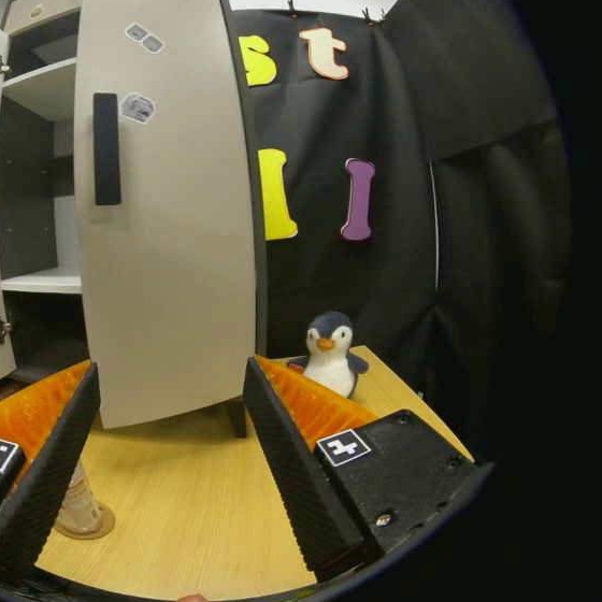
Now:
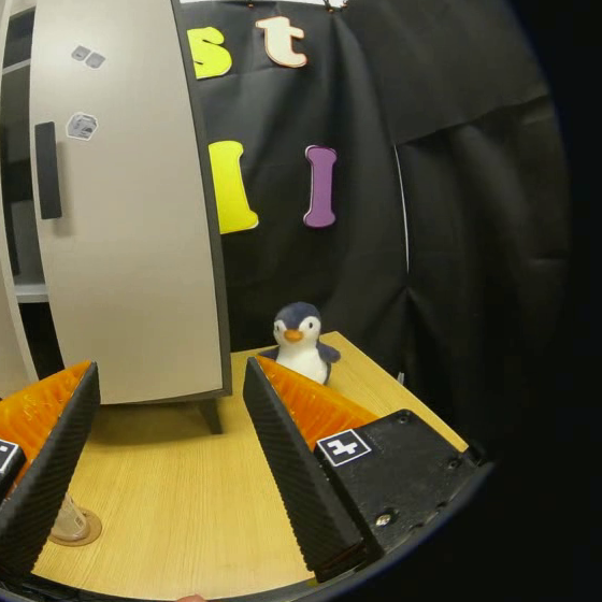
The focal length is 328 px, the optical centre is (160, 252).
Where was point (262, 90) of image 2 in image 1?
[306, 101]
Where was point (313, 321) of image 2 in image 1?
[345, 331]
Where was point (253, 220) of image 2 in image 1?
[292, 229]
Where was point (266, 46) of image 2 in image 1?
[309, 57]
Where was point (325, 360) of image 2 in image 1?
[353, 371]
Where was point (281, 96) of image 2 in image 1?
[323, 108]
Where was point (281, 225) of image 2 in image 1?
[319, 236]
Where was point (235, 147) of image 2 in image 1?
[279, 156]
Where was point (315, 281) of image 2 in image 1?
[349, 295]
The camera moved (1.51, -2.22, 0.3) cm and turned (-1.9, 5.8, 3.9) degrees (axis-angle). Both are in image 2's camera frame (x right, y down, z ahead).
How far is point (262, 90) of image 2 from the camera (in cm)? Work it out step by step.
Same point in image 1: (306, 101)
Lens distortion: too large to triangulate
Estimated depth ≈ 86.9 cm
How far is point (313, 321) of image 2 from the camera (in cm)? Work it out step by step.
Same point in image 1: (345, 331)
Lens distortion: too large to triangulate
Estimated depth ≈ 53.4 cm
